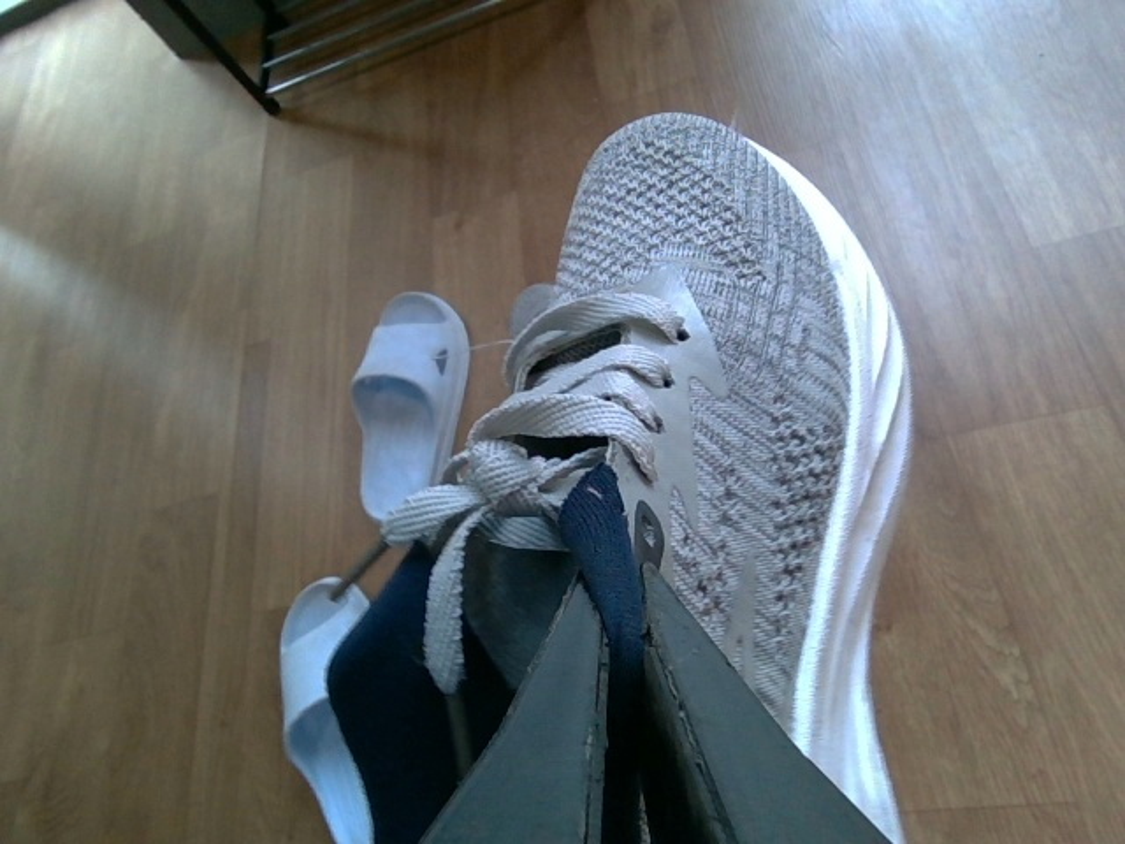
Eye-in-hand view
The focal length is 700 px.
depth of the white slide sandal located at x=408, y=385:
0.674 meters
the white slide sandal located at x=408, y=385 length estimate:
0.240 meters
